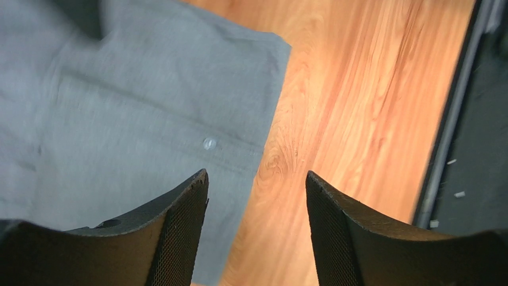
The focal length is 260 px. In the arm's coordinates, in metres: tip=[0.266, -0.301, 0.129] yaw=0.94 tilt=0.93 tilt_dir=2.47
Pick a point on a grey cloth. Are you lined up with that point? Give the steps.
Grey cloth: at (140, 107)
Where the gripper would land if lowered vertically: (250, 169)
Offset right in the image ≈ -0.115 m
Offset up in the image ≈ 0.062 m
Image right, in the arm's axes = (cos(yaw), sin(yaw)) = (cos(0.94), sin(0.94)) = (0.590, 0.808)
Image up, in the arm's axes = (-sin(yaw), cos(yaw)) = (-0.808, 0.590)
Move = offset right * image right + offset up * image up = -0.115 * (0.590, 0.808) + 0.062 * (-0.808, 0.590) = (-0.118, -0.056) m
Target = tip + move = (0.266, -0.301) + (-0.118, -0.056) = (0.148, -0.357) m
Length of the move = sqrt((-0.118)^2 + (-0.056)^2) = 0.131 m
Lined up (within 0.02 m)? 0.131 >= 0.02, so no
